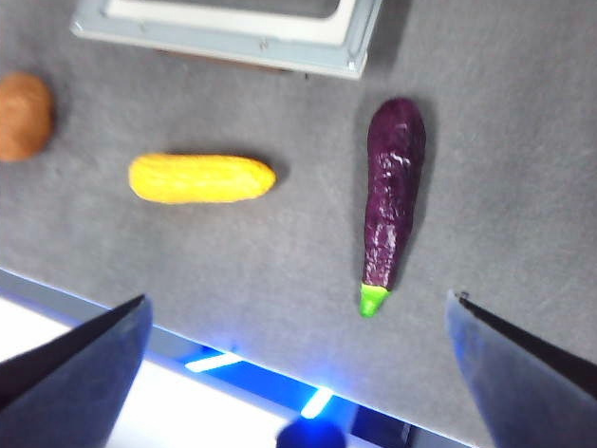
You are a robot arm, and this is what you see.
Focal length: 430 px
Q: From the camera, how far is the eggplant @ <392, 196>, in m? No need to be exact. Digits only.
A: 0.31
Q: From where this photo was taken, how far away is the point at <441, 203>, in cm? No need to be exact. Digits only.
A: 33
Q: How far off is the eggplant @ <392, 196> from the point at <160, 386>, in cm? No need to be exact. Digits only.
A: 27
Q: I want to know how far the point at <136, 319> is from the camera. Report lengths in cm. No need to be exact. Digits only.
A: 11
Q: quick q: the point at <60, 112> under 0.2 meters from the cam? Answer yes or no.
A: No.
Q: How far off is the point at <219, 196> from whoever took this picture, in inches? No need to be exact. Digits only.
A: 14
